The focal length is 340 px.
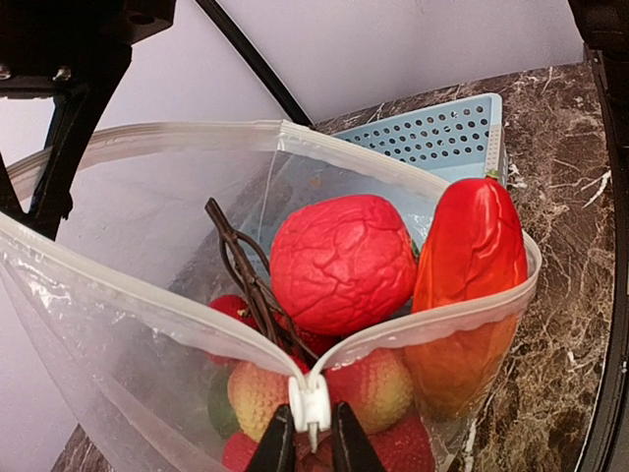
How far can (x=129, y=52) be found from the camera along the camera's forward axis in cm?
9.2

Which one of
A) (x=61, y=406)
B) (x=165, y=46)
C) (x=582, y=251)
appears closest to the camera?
(x=582, y=251)

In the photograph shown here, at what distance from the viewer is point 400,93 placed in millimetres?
687

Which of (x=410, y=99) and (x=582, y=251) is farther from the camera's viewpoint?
(x=410, y=99)

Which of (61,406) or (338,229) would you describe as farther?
(61,406)

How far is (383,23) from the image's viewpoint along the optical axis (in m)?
0.568

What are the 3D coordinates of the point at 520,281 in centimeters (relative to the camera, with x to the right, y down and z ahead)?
(7.8, 1.6, 10.5)

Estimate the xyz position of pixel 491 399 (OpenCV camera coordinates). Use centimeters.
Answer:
(12.7, 11.1, 18.9)

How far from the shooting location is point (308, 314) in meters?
0.136

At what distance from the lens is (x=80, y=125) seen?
91 mm

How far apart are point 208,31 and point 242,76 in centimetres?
15.3

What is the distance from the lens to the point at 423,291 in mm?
122

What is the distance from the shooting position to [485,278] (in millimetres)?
104

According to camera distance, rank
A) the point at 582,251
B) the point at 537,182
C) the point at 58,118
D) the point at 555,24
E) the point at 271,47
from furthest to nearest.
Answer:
1. the point at 271,47
2. the point at 555,24
3. the point at 537,182
4. the point at 582,251
5. the point at 58,118

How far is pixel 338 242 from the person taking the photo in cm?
13.4

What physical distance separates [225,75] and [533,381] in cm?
85.9

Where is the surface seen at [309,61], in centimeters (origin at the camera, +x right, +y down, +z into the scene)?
(0.7, -43.0, 74.8)

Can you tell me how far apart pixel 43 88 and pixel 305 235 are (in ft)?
0.385

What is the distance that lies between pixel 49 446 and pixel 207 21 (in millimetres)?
1090

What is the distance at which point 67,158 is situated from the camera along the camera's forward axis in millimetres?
93

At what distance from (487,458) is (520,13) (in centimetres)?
62.6

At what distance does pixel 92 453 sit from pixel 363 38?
3.121 ft
